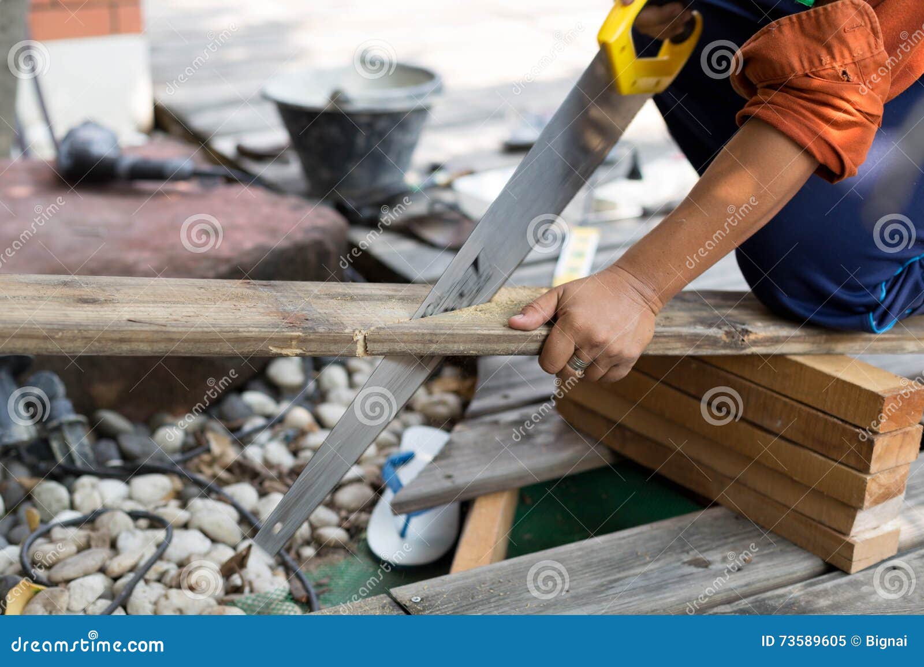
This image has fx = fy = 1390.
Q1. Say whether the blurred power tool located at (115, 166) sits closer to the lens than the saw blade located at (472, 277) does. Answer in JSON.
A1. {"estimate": false}

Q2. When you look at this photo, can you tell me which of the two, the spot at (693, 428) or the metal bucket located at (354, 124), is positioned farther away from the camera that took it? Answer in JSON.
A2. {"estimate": "metal bucket located at (354, 124)"}

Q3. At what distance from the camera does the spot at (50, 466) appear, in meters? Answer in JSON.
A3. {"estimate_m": 1.477}

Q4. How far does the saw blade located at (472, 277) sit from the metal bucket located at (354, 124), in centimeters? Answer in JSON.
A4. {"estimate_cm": 77.4}

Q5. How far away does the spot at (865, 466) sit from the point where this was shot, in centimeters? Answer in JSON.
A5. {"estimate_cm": 123.3}

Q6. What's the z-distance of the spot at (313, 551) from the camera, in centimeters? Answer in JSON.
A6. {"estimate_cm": 142.4}

